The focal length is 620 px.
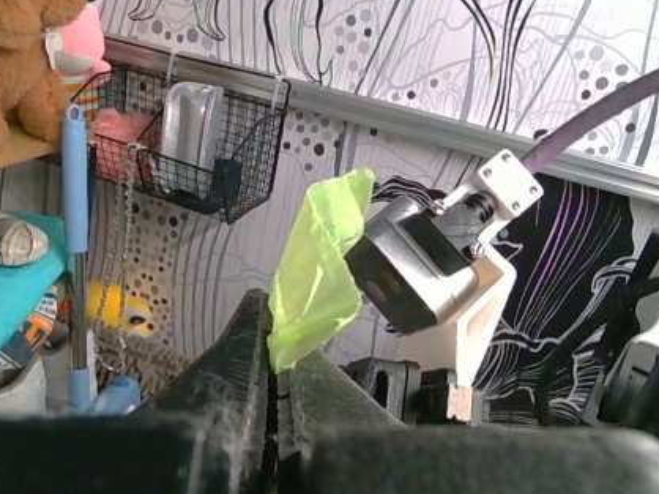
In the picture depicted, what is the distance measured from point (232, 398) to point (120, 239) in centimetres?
93.7

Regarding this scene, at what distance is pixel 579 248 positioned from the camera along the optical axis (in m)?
0.76

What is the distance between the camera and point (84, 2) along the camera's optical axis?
0.58m

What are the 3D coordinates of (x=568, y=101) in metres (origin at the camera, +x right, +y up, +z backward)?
(0.266, 0.163, -0.708)

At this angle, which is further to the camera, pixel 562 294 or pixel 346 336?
pixel 346 336

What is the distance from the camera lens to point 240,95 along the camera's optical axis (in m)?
0.80

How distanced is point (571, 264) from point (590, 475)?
78.2cm

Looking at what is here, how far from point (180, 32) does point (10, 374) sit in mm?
493

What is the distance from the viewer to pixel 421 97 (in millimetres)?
756

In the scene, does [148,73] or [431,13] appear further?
[148,73]

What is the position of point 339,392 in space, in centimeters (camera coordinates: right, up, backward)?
(0.1, -2.1, -8.9)

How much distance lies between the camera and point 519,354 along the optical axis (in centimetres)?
82.3

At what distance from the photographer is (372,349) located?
34.94 inches

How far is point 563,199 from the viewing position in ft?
2.44

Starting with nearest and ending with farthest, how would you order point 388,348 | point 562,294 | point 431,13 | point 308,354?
1. point 308,354
2. point 431,13
3. point 562,294
4. point 388,348

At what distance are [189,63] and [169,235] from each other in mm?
269

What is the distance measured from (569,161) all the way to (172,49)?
1.751ft

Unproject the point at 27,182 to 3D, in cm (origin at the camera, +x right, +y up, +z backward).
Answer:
(-46.4, 9.9, -90.5)

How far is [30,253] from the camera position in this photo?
585mm

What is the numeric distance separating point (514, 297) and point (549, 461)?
0.80 metres

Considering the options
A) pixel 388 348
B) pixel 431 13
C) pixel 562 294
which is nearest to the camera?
pixel 431 13

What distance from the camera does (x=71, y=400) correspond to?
668mm

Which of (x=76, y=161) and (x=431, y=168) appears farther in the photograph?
(x=431, y=168)
